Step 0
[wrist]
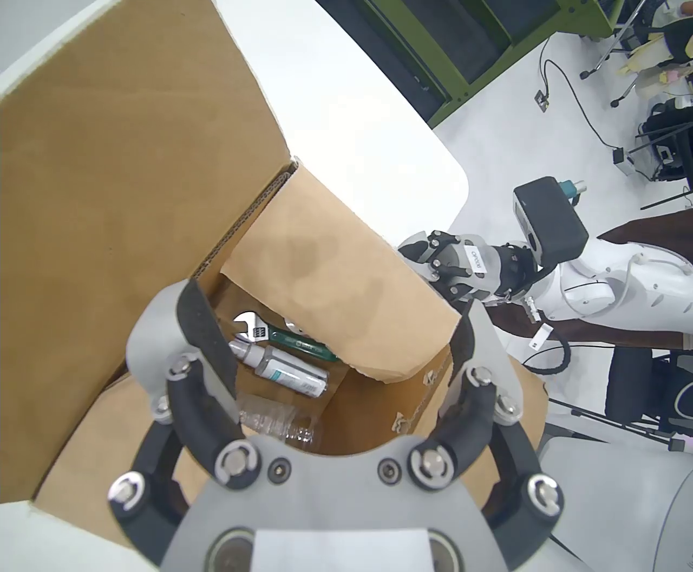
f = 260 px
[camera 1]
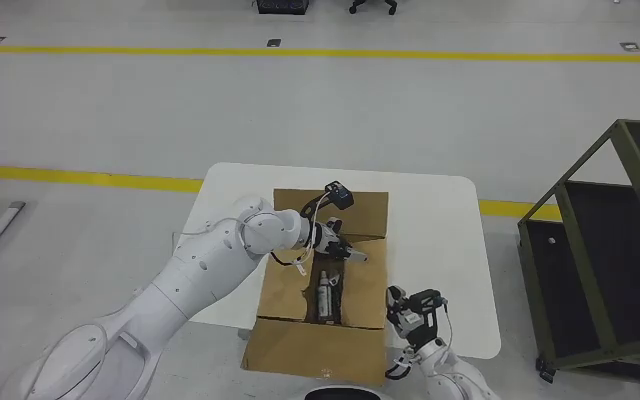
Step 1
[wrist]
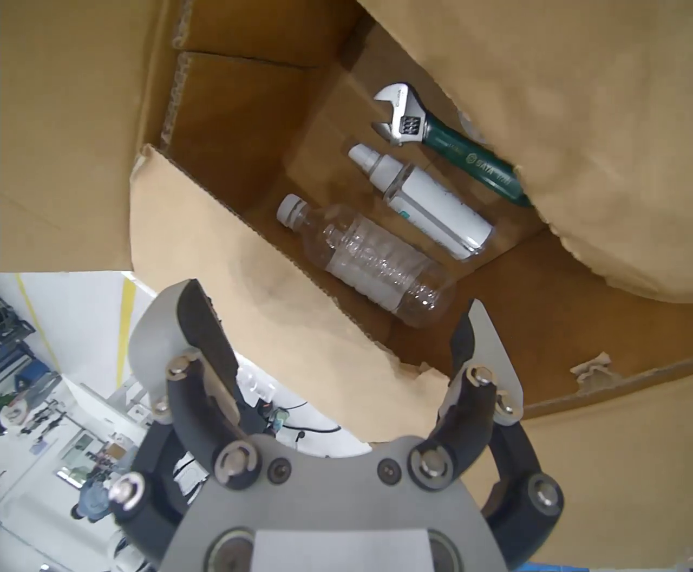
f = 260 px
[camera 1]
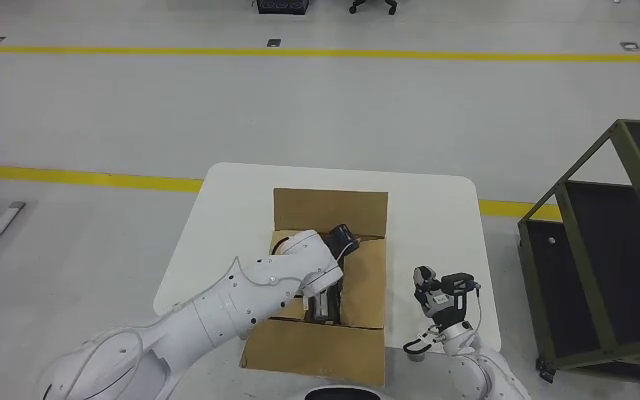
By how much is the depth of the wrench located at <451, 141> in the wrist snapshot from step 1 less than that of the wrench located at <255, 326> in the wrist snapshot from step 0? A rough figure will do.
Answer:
12 cm
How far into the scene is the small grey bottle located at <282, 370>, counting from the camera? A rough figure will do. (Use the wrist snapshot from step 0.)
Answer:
~33 cm
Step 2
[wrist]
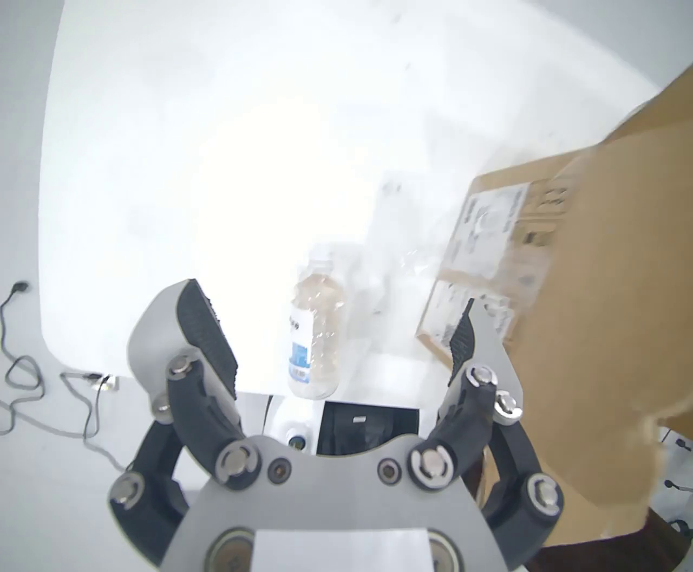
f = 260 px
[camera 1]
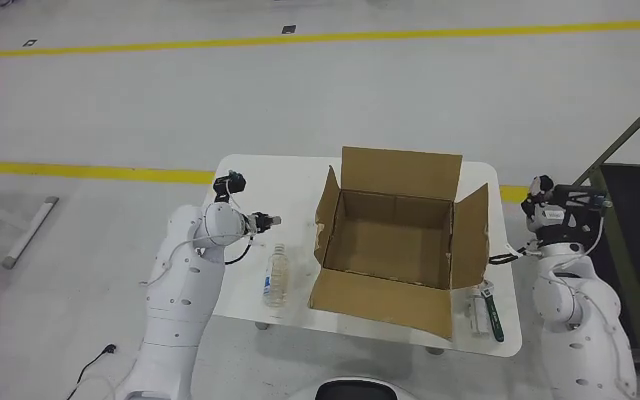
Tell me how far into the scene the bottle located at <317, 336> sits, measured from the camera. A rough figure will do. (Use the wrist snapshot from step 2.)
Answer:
~30 cm
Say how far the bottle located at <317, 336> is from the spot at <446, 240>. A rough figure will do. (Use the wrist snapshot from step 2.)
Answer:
~22 cm
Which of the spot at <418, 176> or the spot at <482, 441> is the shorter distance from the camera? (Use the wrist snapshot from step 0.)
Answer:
the spot at <482, 441>
